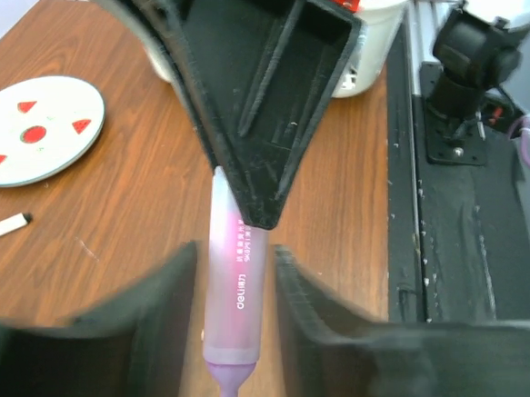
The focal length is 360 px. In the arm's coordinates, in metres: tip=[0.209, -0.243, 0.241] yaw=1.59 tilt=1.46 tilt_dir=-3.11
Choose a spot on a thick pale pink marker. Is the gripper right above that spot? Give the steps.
Thick pale pink marker: pixel (239, 245)
Going straight down, the gripper lands at: (234, 252)
Gap right in the picture: about 0.004 m
Gap up in the picture: about -0.004 m
Picture right, in the arm's axes = (cos(yaw), sin(yaw)) = (cos(1.59), sin(1.59)) = (-0.019, 1.000)
Picture up, in the arm's axes = (-sin(yaw), cos(yaw)) = (-1.000, -0.019)
Move = gap right * picture right + gap up * picture up = 0.004 * (-0.019, 1.000) + (-0.004) * (-1.000, -0.019) = (0.004, 0.004) m
New position = tip + move = (0.209, -0.243) + (0.004, 0.004) = (0.213, -0.239) m
Distance to move = sqrt(0.004^2 + 0.004^2) = 0.006 m
Lined up (within 0.02 m)? 0.006 < 0.02, so yes
